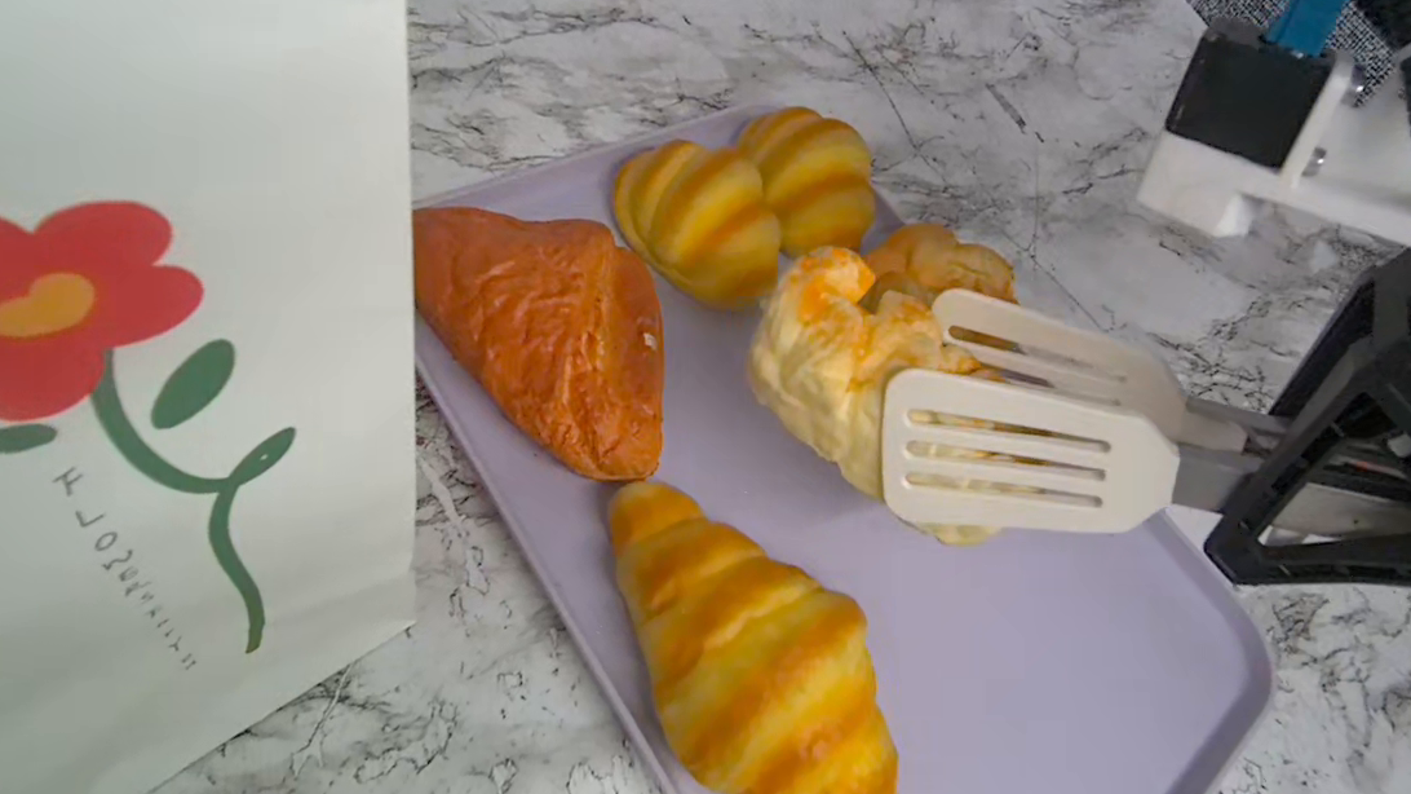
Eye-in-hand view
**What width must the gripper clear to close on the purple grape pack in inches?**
can't see any purple grape pack

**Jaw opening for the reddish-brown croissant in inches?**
3.5

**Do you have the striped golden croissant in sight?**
yes

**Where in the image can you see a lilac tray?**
column 1064, row 705

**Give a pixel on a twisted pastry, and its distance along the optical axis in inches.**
column 822, row 367, 11.4 inches

